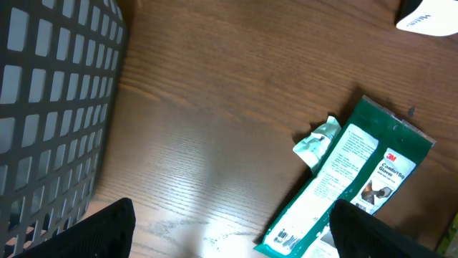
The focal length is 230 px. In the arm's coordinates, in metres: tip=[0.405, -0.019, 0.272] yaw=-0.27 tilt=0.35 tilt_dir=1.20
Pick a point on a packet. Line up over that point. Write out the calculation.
Packet: pixel (310, 149)
Going straight down, the gripper lands at: (223, 130)
Error right in the image: about 0.136 m
Error up in the image: about -0.025 m
Image right, in the arm's axes = (cos(yaw), sin(yaw)) = (cos(-0.27), sin(-0.27)) = (0.964, -0.267)
Image up, in the arm's axes = (-sin(yaw), cos(yaw)) = (0.267, 0.964)
Move = error right * image right + error up * image up = 0.136 * (0.964, -0.267) + (-0.025) * (0.267, 0.964) = (0.124, -0.060) m
New position = tip + move = (0.405, -0.019) + (0.124, -0.060) = (0.529, -0.079) m
Length of the move = sqrt(0.124^2 + (-0.060)^2) = 0.138 m
Lined up already (within 0.02 m)? 0.138 >= 0.02, so no
